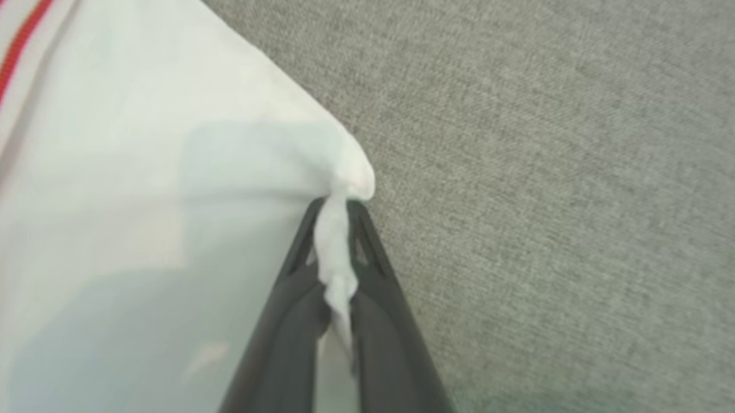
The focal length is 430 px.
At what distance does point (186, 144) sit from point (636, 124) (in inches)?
4.51

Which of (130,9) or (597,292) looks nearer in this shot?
(130,9)

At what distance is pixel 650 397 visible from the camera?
0.119 meters

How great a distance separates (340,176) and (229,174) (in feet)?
0.081

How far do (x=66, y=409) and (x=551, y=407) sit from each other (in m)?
0.112

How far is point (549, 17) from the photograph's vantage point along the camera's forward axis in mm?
113

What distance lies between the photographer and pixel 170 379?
0.291 feet

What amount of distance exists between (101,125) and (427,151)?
0.246 feet

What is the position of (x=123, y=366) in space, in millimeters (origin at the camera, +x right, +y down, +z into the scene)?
(-52, 34, 87)

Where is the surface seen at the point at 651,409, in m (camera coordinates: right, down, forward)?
(0.072, 0.052, 0.119)

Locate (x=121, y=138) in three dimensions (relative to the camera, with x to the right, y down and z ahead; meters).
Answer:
(-0.053, -0.014, 0.085)

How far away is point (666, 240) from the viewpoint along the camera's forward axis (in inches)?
4.68

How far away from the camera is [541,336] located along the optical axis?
0.112 meters

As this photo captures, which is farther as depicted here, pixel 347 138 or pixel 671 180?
pixel 671 180

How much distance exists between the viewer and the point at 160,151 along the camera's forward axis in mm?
87

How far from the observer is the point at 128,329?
0.087m

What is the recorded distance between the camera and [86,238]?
3.32 inches

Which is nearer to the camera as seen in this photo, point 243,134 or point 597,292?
point 243,134

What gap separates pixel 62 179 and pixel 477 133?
96mm

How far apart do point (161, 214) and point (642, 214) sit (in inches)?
4.71

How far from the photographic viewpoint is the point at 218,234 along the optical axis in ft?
0.299
